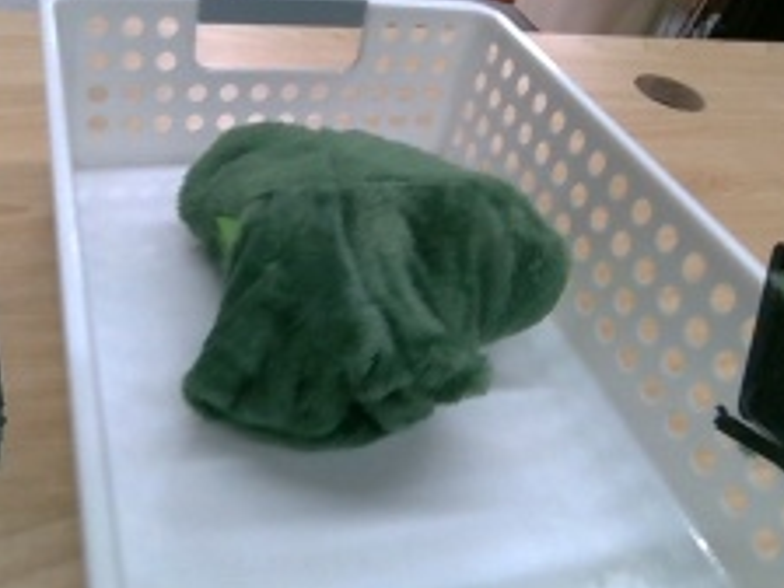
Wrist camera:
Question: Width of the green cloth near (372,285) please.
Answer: 12.3 centimeters

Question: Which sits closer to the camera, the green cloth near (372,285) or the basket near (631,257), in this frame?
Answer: the green cloth

